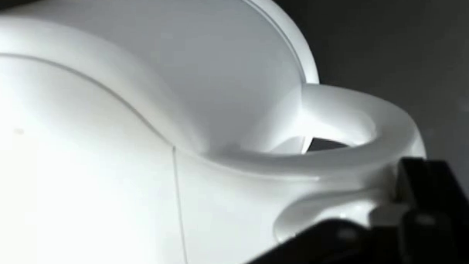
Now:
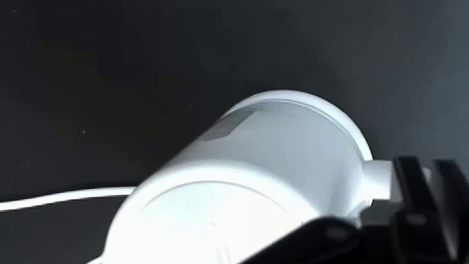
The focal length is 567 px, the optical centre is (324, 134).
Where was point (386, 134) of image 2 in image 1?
[344, 55]
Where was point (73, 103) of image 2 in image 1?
out of view
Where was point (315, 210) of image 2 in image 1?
[197, 130]
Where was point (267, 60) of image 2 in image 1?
out of view
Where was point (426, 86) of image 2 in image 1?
[407, 0]
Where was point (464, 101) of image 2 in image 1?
[454, 28]
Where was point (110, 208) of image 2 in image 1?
out of view
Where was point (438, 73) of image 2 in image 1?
out of view
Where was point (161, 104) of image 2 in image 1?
out of view
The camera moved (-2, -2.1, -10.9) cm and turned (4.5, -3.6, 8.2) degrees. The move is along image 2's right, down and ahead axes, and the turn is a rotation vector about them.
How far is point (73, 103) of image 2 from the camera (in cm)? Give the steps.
Same point in image 1: out of view, so can't triangulate
Estimated depth ≈ 46.1 cm
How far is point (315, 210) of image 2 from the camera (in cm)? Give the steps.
Same point in image 1: (197, 130)
Lens distortion: small
Without the rotation = (197, 130) rotated by (-4.5, 3.6, -8.2) degrees = (237, 190)
Shift in x = 237 − 315 = -78 px
Pixels from centre = 237 − 324 = -87 px
Depth = (focal length × move right − pixels from centre × move ahead) ÷ shift = (567 × (-2) − (-87) × (-10.9)) ÷ (-78) = (-1134 − 948.3) ÷ (-78) = -2082.3 ÷ (-78) = 26.7 cm
